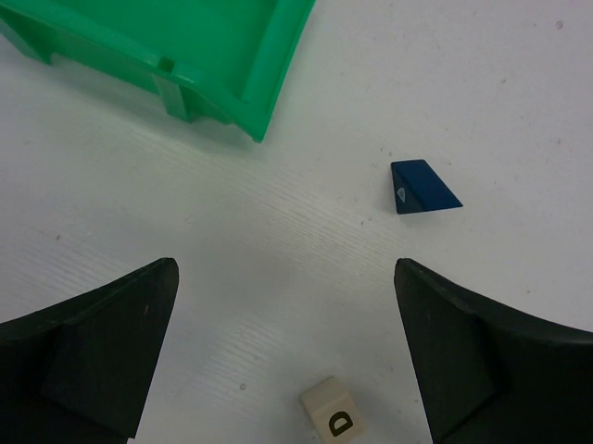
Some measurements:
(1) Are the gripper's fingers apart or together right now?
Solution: Apart, so it's open
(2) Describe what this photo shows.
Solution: A pale tabletop is seen from above, with two dark gripper fingers reaching in from the lower corners. Part of a green plastic container is at the upper left, a small blue wedge-shaped piece sits to the right, and a pale block with a dark marking is near the bottom.
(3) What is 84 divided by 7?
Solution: It's 12
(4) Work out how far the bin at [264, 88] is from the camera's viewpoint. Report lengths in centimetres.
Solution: 21.9cm
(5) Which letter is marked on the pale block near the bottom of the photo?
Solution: D
